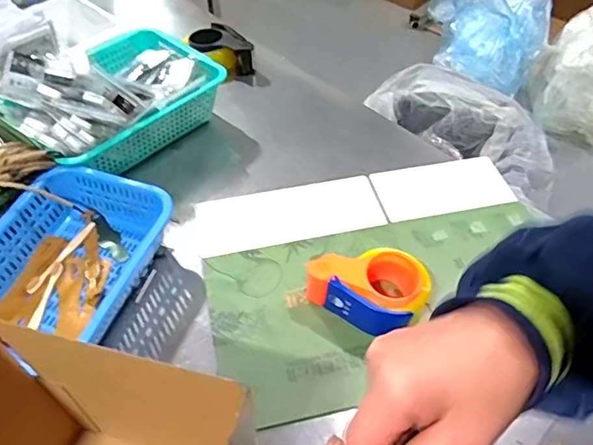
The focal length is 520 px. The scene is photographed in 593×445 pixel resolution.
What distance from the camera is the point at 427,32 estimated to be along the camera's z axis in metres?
2.435

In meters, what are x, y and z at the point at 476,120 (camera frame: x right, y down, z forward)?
(0.469, -0.266, 1.347)

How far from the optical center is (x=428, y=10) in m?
2.345

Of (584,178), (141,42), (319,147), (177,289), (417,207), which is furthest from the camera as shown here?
(584,178)

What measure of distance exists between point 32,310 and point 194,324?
0.238 metres

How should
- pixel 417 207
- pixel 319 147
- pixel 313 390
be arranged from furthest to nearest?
pixel 319 147 > pixel 417 207 > pixel 313 390

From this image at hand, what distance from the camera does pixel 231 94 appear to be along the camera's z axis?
1.071 metres

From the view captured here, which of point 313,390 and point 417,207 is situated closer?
point 313,390

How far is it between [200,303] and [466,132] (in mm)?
929

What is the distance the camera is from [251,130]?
99.7 centimetres

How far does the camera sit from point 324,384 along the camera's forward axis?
67.6 cm

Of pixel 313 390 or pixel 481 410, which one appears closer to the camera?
pixel 481 410

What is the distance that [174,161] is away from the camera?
950 mm

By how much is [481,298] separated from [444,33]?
2.340 meters

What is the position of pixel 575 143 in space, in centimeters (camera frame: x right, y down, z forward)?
(105.3, -30.0, 195.9)

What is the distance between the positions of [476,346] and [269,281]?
541 mm

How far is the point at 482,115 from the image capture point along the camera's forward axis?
1.343 meters

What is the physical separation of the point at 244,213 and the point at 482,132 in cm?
78.9

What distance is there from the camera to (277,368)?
68.9 centimetres

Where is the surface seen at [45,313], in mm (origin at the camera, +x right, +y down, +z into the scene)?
(-358, 130, 731)

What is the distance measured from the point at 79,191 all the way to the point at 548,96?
175.9cm

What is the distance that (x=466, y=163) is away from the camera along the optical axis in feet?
3.013

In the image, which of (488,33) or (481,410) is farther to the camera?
(488,33)
